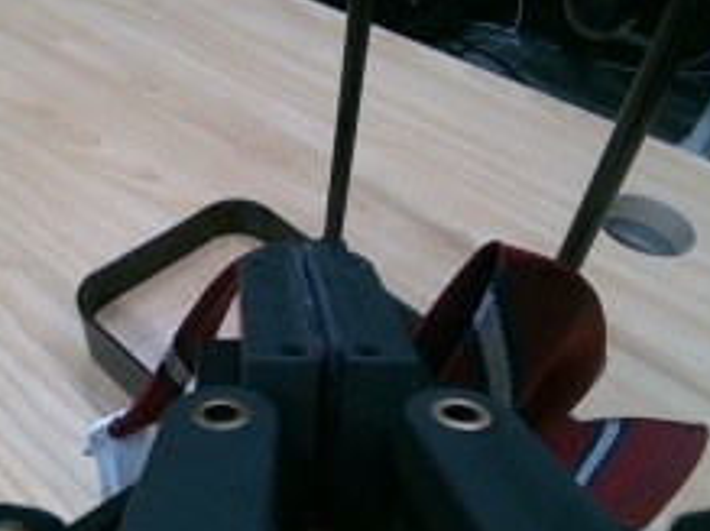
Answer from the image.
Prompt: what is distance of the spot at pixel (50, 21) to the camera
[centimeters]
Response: roughly 48.0 cm

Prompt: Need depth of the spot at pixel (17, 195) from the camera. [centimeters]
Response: roughly 34.5 cm

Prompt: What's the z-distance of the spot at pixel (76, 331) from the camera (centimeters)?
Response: roughly 28.8 cm

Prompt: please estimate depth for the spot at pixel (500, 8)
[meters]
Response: roughly 1.933 m

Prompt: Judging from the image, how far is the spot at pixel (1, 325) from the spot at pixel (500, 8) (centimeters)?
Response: roughly 186.6 cm

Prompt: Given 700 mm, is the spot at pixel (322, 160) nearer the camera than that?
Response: yep

